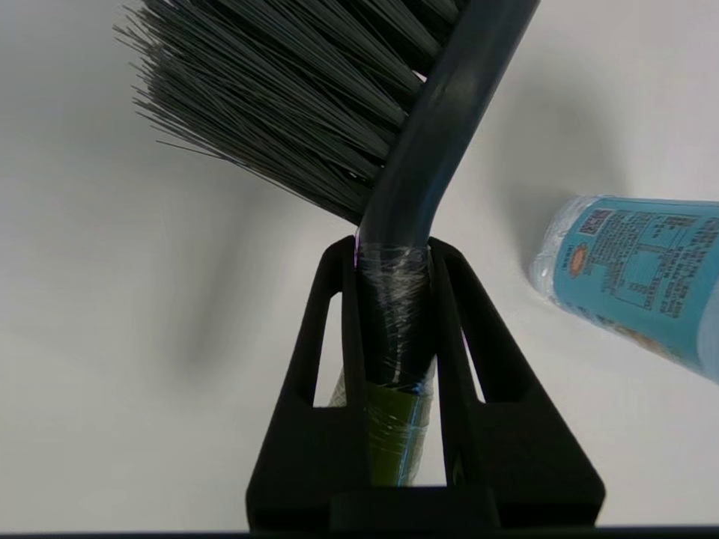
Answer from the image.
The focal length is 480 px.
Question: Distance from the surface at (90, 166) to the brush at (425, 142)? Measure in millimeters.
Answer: It's about 168 millimeters.

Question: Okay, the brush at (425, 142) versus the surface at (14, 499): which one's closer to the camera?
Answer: The nearer one is the brush at (425, 142).

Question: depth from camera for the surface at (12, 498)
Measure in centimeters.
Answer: Maybe 22.6 centimeters.

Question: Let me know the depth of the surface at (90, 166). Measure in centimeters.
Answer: 21.1 centimeters, roughly.

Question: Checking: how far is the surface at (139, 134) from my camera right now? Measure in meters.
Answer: It's roughly 0.213 meters from the lens.

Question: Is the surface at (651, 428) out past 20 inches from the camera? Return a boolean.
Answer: False

